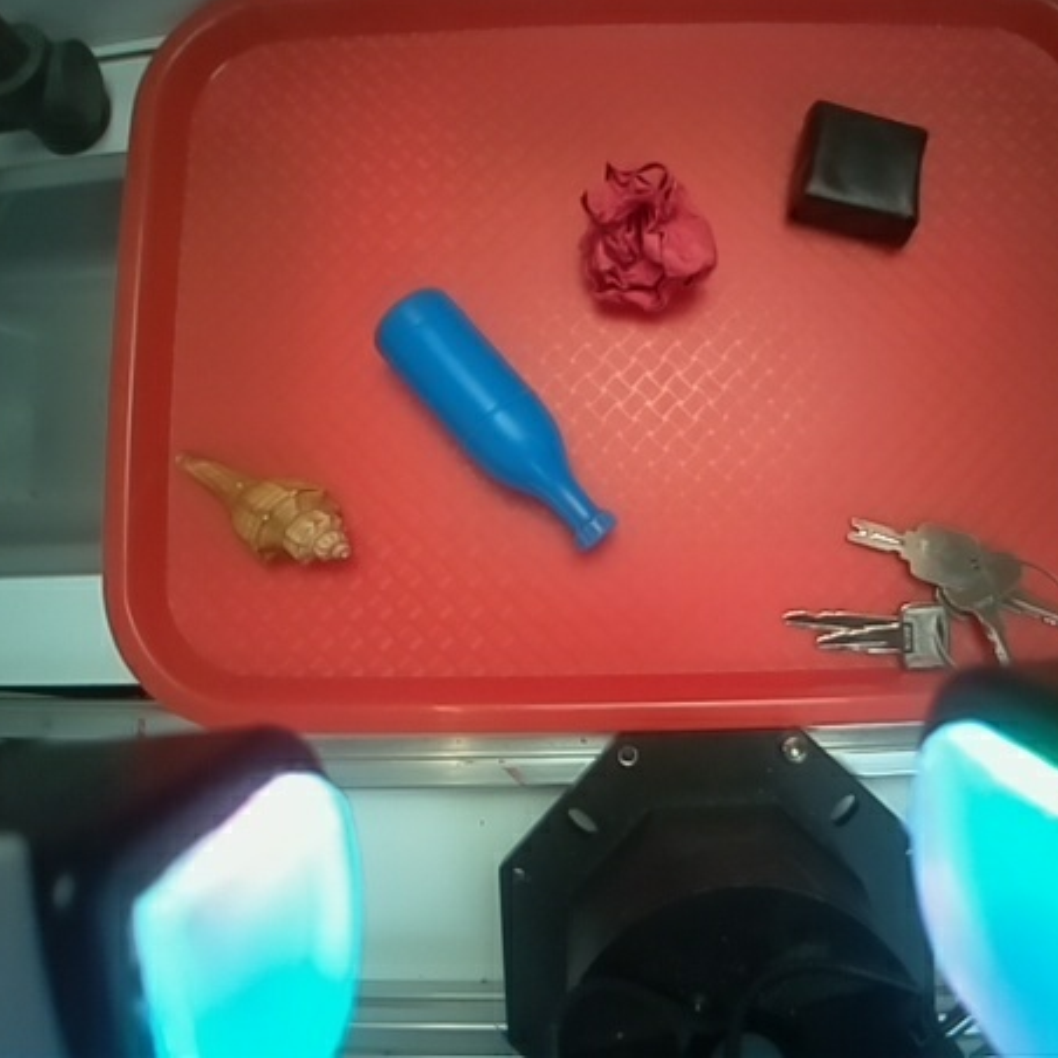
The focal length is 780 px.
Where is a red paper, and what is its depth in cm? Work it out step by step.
Position in the image: (647, 244)
Edge pixels: (584, 237), (712, 237)
Size in the image = 712 - 584 = 128 px
Actual size ≈ 4.7 cm
Distance from the camera = focal length · actual size / size in the image = 780 · 4.7 / 128 = 28.6 cm
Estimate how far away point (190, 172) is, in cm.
30.0
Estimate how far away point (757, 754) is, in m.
0.260
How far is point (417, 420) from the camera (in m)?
0.291
